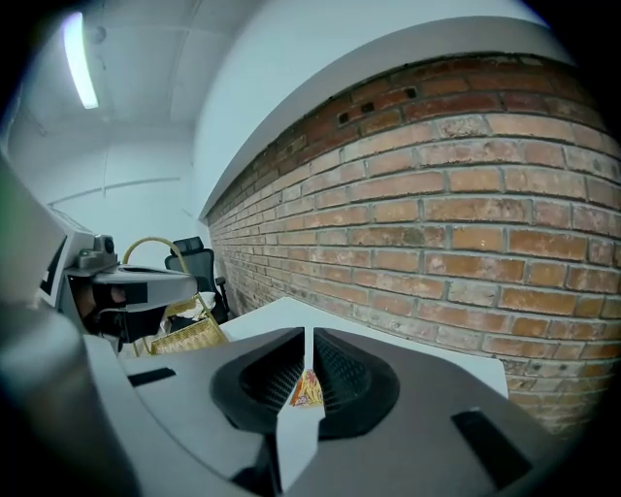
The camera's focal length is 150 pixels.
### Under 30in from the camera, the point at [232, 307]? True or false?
False.

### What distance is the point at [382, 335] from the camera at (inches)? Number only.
14.4

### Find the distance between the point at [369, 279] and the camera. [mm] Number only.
387

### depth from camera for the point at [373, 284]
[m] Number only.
0.381

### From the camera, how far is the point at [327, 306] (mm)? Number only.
521

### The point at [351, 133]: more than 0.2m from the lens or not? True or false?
True.

